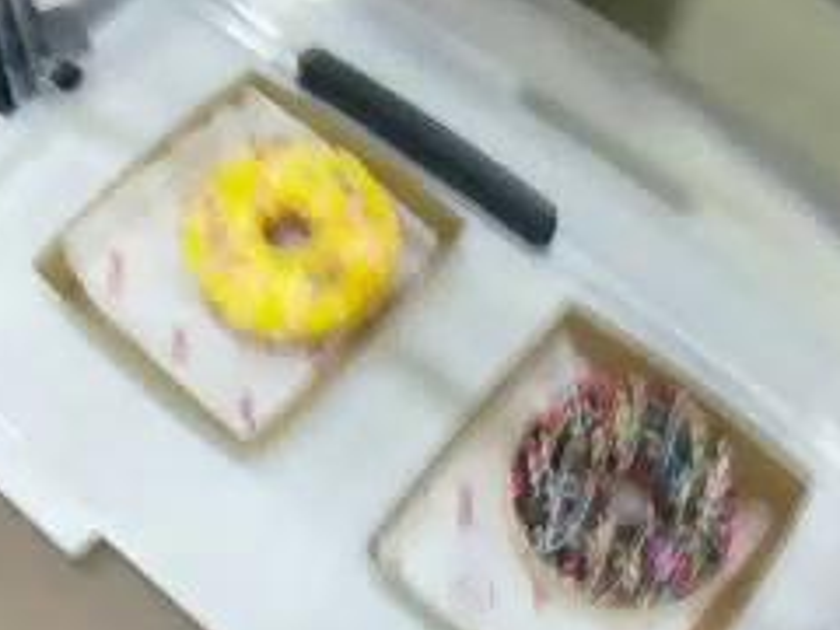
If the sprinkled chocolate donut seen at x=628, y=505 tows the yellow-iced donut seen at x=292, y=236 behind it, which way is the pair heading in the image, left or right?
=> right
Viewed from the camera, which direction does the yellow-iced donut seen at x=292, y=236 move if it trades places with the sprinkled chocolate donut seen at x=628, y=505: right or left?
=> right
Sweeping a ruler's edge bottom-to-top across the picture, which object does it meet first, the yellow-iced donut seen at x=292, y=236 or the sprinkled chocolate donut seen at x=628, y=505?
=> the sprinkled chocolate donut
